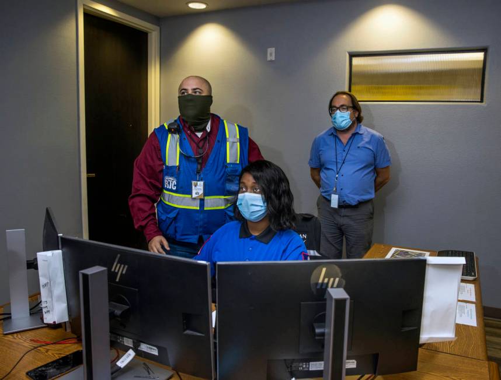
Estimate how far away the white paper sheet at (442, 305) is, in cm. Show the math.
Endpoints: (446, 256), (438, 342)
True size ≈ 24.5 cm
Apparent size = sqrt((446 - 438)^2 + (342 - 256)^2) = 86 px
Focal length ≈ 400 px
Depth = focal length * true size / apparent size = 400 * 24.5 / 86 = 114.0 cm
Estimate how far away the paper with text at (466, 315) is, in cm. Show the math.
Endpoints: (466, 302), (466, 325)
True size ≈ 9.6 cm
Apparent size = 325 - 302 = 23 px
Depth = focal length * true size / apparent size = 400 * 9.6 / 23 = 167.0 cm
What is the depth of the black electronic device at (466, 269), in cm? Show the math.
Endpoints: (436, 255), (475, 255)
True size ≈ 21.3 cm
Apparent size = 475 - 436 = 39 px
Depth = focal length * true size / apparent size = 400 * 21.3 / 39 = 218.5 cm
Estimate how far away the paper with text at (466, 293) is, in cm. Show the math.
Endpoints: (467, 283), (467, 301)
True size ≈ 8.7 cm
Apparent size = 301 - 283 = 18 px
Depth = focal length * true size / apparent size = 400 * 8.7 / 18 = 193.3 cm
